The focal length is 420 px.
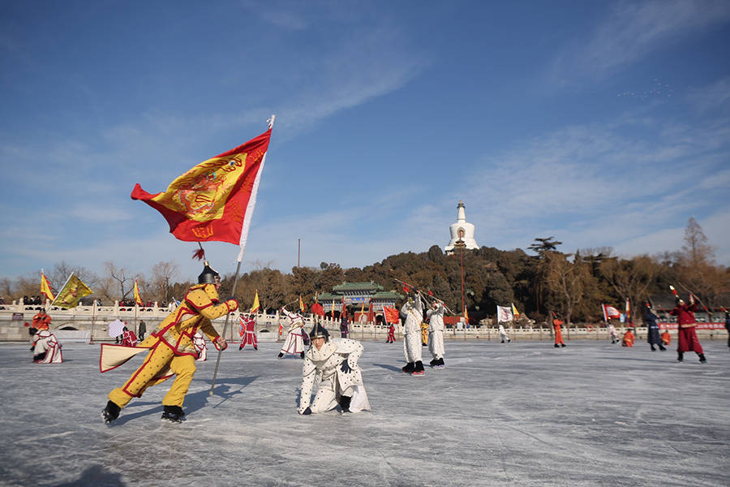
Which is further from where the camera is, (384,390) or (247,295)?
(247,295)

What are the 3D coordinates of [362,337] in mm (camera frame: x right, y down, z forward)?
(-205, 9454, 42875)

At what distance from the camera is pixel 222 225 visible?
23.2 ft

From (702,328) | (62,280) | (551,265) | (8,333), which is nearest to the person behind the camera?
(8,333)

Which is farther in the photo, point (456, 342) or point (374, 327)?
point (374, 327)

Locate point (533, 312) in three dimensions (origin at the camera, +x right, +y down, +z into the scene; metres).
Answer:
(21.35, 8.80, 53.91)

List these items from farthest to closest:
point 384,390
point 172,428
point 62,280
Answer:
point 62,280 > point 384,390 > point 172,428

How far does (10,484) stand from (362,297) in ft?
195

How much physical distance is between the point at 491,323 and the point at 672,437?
52042mm

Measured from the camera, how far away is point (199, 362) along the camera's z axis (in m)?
14.4

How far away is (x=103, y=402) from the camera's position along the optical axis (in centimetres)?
636

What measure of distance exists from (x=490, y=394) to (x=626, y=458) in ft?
12.5

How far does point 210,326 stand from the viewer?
5844 millimetres

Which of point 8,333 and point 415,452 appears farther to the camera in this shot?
point 8,333

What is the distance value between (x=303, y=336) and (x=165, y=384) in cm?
688

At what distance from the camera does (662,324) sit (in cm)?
4006

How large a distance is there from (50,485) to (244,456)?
4.68 ft

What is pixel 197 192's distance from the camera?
22.2 ft

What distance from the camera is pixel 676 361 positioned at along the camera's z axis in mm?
14367

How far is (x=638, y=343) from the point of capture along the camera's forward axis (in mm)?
29625

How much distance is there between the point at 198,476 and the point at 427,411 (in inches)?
136

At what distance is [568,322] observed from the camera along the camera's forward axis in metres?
45.7

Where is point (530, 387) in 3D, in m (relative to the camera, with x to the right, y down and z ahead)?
(3.29, 2.86, 8.44)
